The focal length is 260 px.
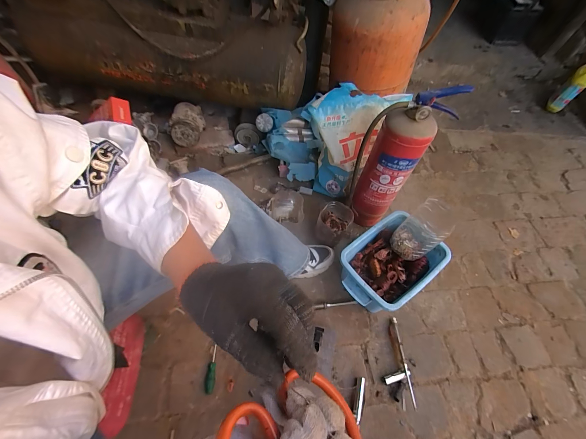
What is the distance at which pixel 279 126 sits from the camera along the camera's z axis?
97.9 cm

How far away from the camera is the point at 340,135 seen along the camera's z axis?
2.551ft

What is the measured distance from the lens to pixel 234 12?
86.2cm

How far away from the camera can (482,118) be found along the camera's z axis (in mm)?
1199

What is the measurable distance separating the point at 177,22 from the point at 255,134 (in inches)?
16.83

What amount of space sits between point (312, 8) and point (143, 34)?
2.228 ft

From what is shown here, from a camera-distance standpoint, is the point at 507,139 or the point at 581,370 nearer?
the point at 581,370

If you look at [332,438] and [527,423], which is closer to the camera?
[332,438]

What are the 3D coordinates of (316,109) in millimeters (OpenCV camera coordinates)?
(66, -313, 732)

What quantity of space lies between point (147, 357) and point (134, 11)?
1.021 m

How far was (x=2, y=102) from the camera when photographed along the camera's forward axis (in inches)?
8.20

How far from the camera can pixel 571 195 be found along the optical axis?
3.229 feet

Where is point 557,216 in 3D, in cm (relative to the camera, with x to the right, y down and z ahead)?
(95.4, -1.0, 93.3)

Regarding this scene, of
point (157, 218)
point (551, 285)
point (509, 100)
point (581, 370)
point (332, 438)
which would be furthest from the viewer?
point (509, 100)

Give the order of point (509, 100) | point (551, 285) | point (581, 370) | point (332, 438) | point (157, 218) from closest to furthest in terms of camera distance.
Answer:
point (332, 438), point (157, 218), point (581, 370), point (551, 285), point (509, 100)

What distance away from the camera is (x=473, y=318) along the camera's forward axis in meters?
0.755

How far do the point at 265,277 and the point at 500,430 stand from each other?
2.594 feet

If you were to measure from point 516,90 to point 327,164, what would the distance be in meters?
1.157

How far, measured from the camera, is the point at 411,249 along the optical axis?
67.8 centimetres

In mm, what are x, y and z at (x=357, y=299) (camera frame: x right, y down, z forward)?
(166, 206, 664)

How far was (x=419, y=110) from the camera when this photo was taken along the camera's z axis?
0.576 m

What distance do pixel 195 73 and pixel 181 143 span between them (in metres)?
0.273

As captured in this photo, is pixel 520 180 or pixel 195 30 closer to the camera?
pixel 195 30
